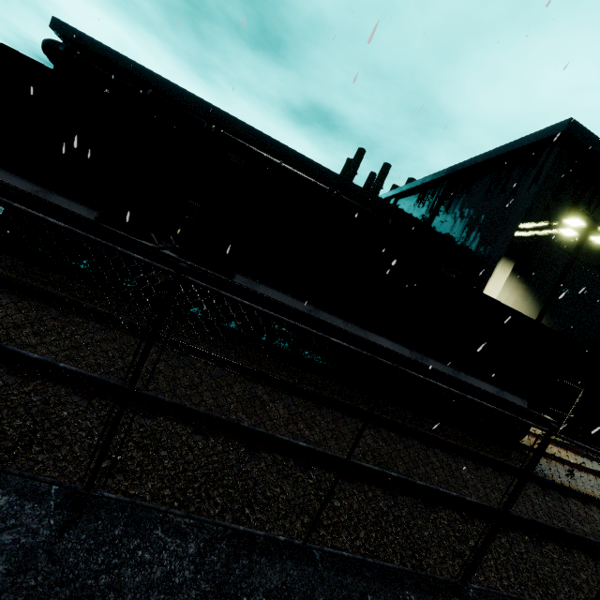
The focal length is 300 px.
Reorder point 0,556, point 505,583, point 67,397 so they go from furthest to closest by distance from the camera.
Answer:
point 505,583, point 67,397, point 0,556

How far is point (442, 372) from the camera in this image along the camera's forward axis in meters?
8.88

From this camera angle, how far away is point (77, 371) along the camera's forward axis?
2.38m

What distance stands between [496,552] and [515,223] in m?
17.9

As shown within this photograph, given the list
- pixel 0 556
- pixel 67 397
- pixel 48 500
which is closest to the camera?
pixel 0 556

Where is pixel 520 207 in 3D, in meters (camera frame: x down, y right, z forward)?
(-5.32, 12.73, 17.30)

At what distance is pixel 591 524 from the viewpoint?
6801mm

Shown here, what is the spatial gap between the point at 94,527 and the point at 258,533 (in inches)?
55.9

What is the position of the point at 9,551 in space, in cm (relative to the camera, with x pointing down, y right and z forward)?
(176, -202, 209)

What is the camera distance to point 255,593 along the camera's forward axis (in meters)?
2.62

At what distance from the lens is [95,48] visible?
20312 mm

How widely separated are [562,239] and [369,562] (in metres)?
22.2

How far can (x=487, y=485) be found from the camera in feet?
20.8

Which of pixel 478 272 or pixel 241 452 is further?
pixel 478 272

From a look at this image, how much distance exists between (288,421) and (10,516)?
3547 millimetres

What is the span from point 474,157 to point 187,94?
21692 millimetres

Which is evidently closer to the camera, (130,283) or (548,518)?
(548,518)

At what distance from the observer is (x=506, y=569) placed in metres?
4.09

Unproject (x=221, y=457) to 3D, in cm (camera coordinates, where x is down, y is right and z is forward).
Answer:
(191, -95, 362)

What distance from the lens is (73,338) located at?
15.3 feet

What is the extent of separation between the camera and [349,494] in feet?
13.2

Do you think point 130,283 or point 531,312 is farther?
point 531,312

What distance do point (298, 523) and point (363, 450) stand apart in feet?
7.79
